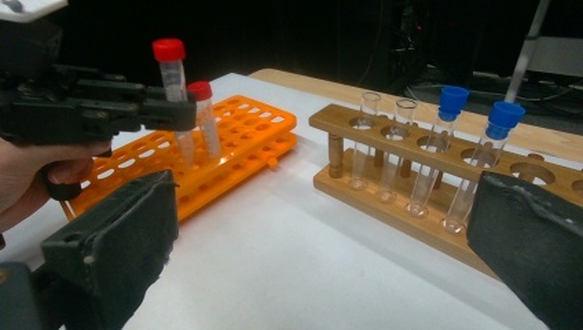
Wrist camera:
1. width of the red cap located at (168, 47) more than 1 cm? Return JSON.
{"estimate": true}
2. How must the blue cap located at (454, 94) translate in the camera frame (left/right, up/down, forward/back) to arrive where the orange rack located at (256, 127) is? I need it in cm. Count right and up and forward as positive. Return JSON.
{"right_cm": -14.5, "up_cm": -0.2, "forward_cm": 15.4}
3. Which way, left or right, should the red cap located at (168, 47) be dragged across the image to reach the orange rack located at (256, 127)? Return JSON.
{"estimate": "right"}
4. right or left: where does the light wooden test tube rack located at (333, 120) have to go to get to the blue cap located at (454, 94)? Return JSON.
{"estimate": "right"}
5. quick one: in the image, would the light wooden test tube rack located at (333, 120) go down or up to get to the red cap located at (168, 47)? Return JSON.
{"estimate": "up"}
6. Does sliding the red cap located at (168, 47) across to the orange rack located at (256, 127) bring it closer to the camera or take it farther from the camera? Return JSON.
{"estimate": "farther"}
